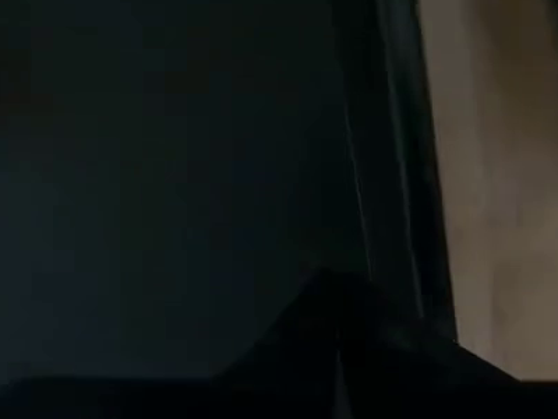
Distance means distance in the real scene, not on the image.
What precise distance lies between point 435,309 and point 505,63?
6.2cm

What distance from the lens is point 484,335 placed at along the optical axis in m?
0.12

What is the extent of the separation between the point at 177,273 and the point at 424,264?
2.61 inches

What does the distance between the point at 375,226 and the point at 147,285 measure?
0.216 ft

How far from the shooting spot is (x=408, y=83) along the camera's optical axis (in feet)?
0.34

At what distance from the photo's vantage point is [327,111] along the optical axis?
113mm

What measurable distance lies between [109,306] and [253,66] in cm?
7.8

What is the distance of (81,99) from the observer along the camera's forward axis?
4.78 inches

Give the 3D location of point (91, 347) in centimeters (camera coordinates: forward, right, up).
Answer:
(13.5, -5.5, -4.1)

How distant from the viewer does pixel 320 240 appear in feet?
0.39

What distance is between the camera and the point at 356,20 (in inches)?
4.07

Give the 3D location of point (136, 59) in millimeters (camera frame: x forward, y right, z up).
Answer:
(118, -37, 38)

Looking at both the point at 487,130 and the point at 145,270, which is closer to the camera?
the point at 487,130

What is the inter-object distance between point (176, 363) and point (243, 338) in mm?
23

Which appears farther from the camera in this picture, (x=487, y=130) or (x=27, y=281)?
(x=27, y=281)

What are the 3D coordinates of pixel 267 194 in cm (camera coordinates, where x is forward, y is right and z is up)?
(11.9, -0.3, 0.4)

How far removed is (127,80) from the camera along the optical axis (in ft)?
0.39

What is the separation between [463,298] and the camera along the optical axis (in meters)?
0.12

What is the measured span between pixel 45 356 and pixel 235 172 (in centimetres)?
8.0

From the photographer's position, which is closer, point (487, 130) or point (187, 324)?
point (487, 130)

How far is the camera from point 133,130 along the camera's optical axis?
0.398 ft
